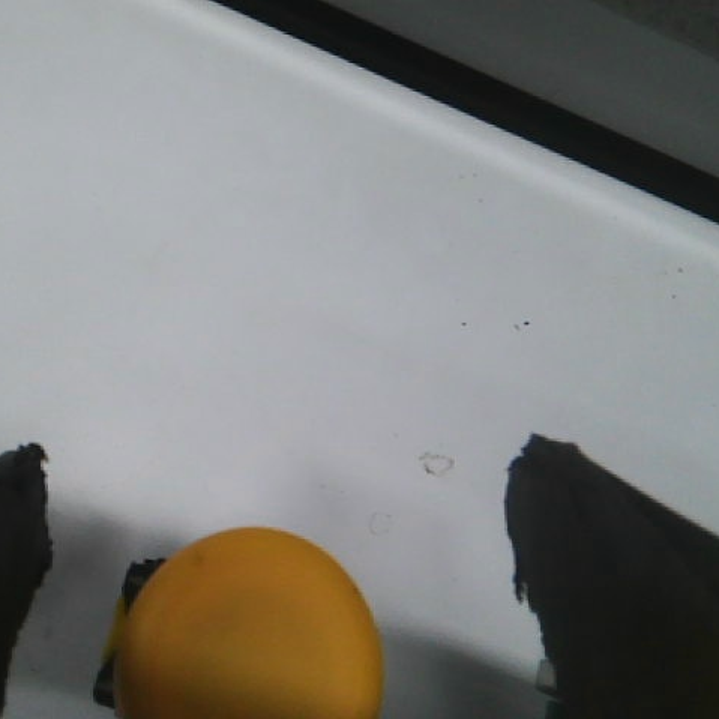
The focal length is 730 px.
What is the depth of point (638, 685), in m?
0.081
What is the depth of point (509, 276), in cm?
22.7
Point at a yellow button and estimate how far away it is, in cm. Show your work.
Location: (252, 628)
Edges: (126, 623), (373, 623)
Span in pixels = 373 - 126 = 247 px
True span: about 3.6 cm
Distance from the camera = focal length * true span / span in pixels = 730 * 3.6 / 247 = 10.6 cm
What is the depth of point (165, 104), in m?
0.225
